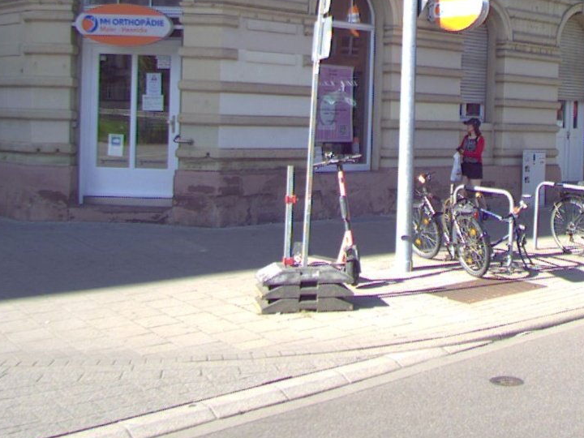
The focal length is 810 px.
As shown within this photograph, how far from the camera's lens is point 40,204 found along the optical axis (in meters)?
11.4

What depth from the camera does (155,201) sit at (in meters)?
11.6

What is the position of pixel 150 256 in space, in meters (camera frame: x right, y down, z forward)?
(-1.50, 0.37, 8.96)

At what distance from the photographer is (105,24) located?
35.9ft

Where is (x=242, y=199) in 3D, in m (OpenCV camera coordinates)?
(-0.65, -0.27, 11.30)

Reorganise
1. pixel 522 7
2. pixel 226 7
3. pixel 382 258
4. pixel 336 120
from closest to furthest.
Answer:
pixel 382 258 < pixel 226 7 < pixel 336 120 < pixel 522 7

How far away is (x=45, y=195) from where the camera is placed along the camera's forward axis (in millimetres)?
11371

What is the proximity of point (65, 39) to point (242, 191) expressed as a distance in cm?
316

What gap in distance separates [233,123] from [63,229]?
2.56 metres

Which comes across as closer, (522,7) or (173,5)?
(173,5)

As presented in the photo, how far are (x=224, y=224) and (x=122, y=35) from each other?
2.82 meters

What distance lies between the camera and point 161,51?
11.5m

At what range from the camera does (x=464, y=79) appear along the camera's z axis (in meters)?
14.2

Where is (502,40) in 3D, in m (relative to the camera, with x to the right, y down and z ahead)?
(3.86, -3.14, 14.26)

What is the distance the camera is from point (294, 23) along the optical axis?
38.0ft

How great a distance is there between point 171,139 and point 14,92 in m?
2.36

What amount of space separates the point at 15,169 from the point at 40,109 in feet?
3.04

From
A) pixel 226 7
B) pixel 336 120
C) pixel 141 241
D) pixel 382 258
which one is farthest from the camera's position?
pixel 336 120

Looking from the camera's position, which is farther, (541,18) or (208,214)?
(541,18)

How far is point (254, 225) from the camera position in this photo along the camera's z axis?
11.0m

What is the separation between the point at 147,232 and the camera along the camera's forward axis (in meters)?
10.4

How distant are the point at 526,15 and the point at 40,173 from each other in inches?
348
